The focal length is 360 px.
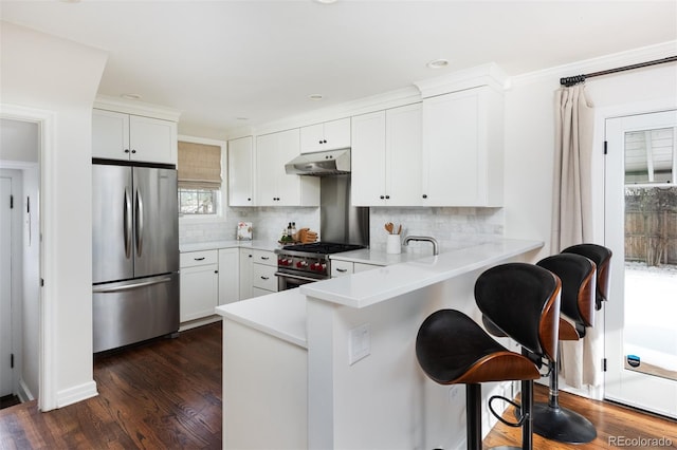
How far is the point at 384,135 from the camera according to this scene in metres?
3.45

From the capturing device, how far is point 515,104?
2979 millimetres

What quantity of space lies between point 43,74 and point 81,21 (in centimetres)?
55

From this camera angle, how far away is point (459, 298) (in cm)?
210

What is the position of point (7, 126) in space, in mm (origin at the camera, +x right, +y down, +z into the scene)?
(-2766, -828, 3018)

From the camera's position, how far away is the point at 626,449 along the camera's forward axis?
2.06m

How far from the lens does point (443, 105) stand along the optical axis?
2.95 m

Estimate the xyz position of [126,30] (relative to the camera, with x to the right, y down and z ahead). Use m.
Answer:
(-1.26, -1.16, 2.13)

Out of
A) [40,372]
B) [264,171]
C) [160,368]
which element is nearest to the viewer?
[40,372]

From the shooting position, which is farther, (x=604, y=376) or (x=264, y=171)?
(x=264, y=171)

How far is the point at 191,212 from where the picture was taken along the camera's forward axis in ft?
15.8

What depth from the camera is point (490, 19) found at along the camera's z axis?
6.64ft

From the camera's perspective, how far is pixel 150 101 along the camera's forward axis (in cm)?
360

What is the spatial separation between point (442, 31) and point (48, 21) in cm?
226

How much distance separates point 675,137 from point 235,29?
2.87m

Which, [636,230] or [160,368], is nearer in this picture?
[636,230]

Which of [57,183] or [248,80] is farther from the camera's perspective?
[248,80]

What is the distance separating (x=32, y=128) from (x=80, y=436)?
8.23ft

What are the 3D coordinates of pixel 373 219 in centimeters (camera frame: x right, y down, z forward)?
(39, -6, 393)

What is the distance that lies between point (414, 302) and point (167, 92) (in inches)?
116

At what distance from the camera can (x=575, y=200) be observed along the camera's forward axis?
8.48 ft

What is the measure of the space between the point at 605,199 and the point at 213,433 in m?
3.10

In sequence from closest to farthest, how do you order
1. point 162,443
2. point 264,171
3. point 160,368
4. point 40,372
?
1. point 162,443
2. point 40,372
3. point 160,368
4. point 264,171
